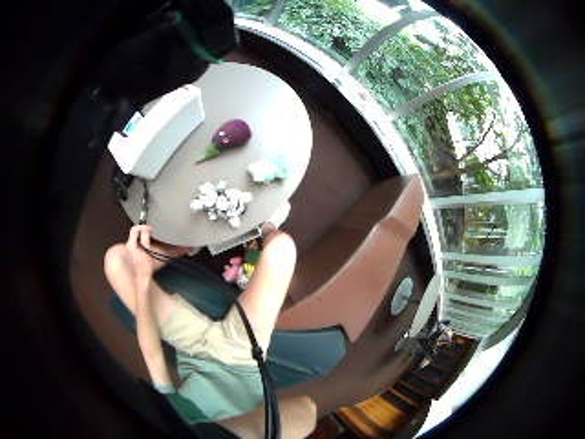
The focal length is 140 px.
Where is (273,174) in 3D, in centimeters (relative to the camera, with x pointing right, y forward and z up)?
(-7.9, 45.1, 12.3)

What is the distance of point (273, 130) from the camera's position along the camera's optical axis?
50.5 cm

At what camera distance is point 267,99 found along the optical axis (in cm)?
49.8

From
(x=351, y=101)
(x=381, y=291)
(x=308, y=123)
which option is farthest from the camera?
(x=351, y=101)

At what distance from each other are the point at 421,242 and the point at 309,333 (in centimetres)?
188.5

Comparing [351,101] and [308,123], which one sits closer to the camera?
[308,123]

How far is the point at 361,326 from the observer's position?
669 mm

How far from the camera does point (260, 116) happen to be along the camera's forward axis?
1.602 feet

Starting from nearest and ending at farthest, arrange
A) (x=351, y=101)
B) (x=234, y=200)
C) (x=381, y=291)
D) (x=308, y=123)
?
(x=234, y=200) → (x=308, y=123) → (x=381, y=291) → (x=351, y=101)

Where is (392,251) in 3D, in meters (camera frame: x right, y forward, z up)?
(0.622, 0.768, -0.263)

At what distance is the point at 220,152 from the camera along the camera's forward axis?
440 mm

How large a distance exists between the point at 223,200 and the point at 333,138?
120.1cm

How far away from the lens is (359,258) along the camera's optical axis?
66.8 centimetres

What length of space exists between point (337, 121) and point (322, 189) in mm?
795

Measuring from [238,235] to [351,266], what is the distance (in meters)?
0.560

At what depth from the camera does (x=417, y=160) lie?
45.38 inches

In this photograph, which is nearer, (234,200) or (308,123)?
(234,200)

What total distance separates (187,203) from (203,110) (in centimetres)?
38.9

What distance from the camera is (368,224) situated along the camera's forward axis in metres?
0.788

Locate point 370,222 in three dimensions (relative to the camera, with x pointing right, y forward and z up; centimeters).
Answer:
(45.4, 79.3, -6.7)

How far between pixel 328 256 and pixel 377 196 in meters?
0.643

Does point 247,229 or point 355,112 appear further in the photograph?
point 355,112

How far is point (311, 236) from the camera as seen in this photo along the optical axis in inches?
41.37
